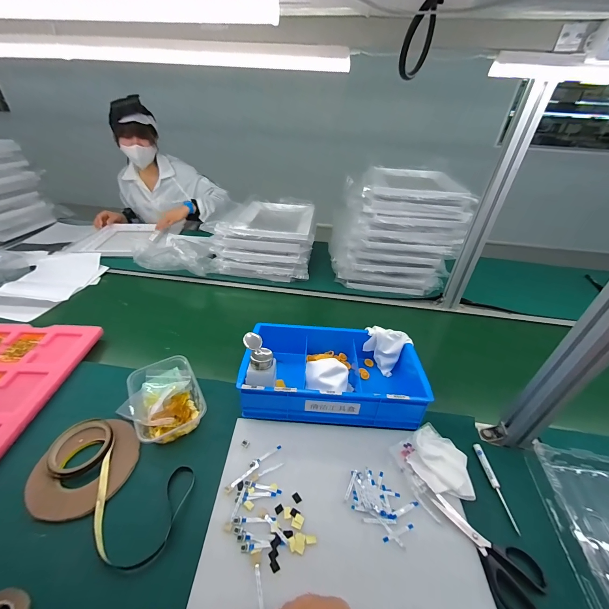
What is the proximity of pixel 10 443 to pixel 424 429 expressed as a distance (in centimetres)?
74.4

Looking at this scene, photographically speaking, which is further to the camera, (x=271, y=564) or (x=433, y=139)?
(x=433, y=139)

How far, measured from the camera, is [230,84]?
4.399 ft

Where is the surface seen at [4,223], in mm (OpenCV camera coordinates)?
(-1211, -327, 1134)

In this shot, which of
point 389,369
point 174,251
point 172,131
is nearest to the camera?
point 389,369

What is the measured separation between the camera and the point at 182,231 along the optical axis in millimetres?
1363

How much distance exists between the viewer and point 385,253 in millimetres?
872

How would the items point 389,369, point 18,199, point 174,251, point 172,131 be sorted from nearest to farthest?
point 389,369 → point 174,251 → point 18,199 → point 172,131

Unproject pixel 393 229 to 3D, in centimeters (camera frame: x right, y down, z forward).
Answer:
(26.4, -22.3, 83.4)

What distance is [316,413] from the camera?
1.728ft

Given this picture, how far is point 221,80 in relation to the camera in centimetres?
132.3

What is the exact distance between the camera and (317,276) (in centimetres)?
98.8

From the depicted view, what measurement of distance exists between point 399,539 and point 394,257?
2.294ft

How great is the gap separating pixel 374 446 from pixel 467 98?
1281 millimetres

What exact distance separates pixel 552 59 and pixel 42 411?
119.2cm

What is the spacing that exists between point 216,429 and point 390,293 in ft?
2.225

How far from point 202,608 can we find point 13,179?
5.210ft

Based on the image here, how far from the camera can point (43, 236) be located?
1.269 m

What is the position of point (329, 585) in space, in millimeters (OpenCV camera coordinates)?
(31, 358, 358)

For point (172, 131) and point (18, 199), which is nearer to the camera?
point (18, 199)

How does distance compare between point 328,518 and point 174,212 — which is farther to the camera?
point 174,212

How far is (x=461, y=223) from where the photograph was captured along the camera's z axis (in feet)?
2.692

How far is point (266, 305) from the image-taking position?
3.289 ft
